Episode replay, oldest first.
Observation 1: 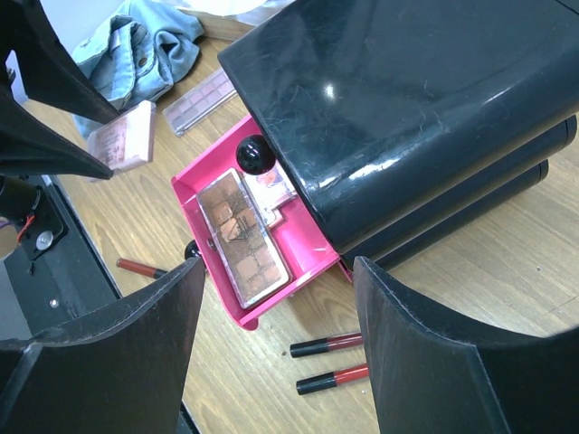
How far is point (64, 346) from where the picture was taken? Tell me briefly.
Estimated at 60 mm.
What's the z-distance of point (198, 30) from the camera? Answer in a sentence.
It's about 541 mm away.
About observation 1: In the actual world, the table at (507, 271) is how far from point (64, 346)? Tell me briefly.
Around 354 mm.
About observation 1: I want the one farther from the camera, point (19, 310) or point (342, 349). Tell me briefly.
Probably point (19, 310).
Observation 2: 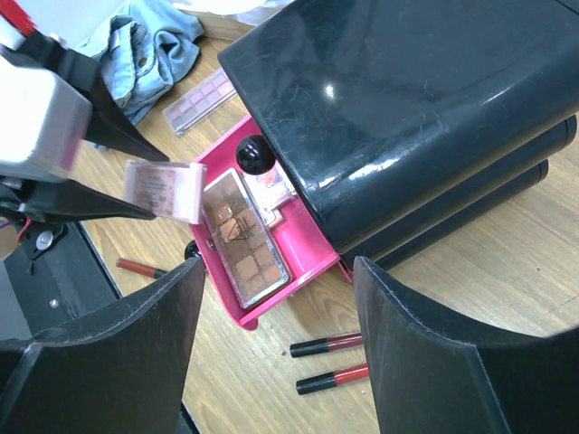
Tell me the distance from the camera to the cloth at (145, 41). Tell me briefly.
Looks like 530 mm.
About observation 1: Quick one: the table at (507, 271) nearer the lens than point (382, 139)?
No
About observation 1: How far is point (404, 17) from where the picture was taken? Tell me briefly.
About 227 mm from the camera.
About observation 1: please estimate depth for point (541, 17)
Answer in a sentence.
The depth is 199 mm.
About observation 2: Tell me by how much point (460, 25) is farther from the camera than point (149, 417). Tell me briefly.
Approximately 120 mm.
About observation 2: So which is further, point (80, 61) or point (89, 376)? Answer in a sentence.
It's point (80, 61).
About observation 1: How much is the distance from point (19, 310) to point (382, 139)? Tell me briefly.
Roughly 545 mm in a straight line.
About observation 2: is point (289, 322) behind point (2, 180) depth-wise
Yes
